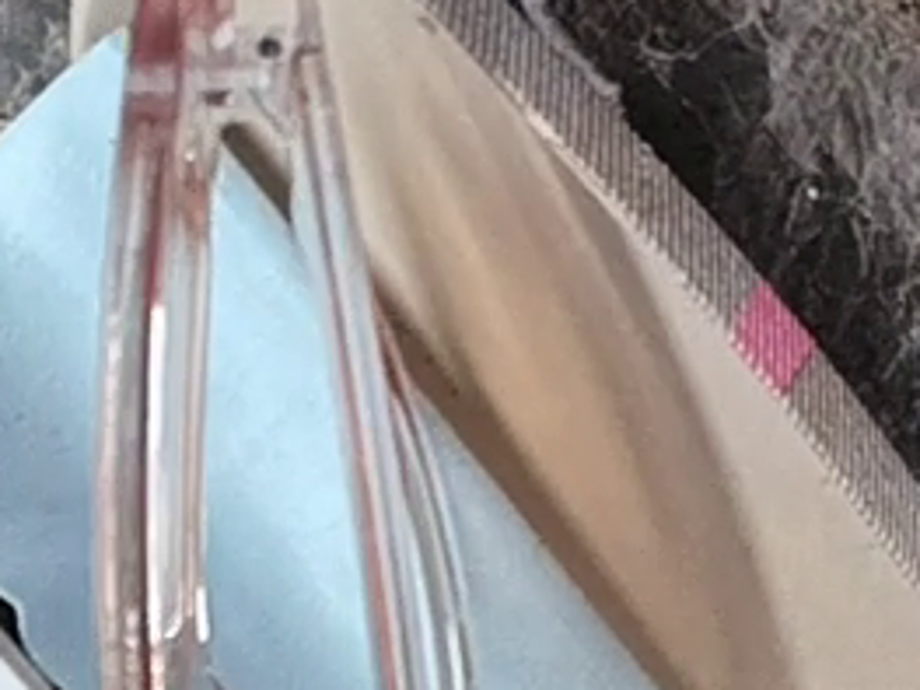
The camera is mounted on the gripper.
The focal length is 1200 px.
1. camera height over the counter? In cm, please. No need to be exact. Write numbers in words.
Seventeen centimetres
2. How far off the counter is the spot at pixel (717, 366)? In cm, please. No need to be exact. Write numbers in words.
Five centimetres
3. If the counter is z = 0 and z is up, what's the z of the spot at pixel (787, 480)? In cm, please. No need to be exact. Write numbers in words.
Five centimetres
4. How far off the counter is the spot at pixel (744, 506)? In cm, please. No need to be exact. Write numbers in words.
Four centimetres
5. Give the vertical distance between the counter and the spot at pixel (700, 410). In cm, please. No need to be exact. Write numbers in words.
Five centimetres
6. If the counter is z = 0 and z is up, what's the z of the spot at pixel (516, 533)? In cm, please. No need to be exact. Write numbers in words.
Two centimetres
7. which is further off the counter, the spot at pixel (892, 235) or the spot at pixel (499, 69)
The spot at pixel (499, 69)
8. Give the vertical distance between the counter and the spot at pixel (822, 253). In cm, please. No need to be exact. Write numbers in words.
Zero centimetres
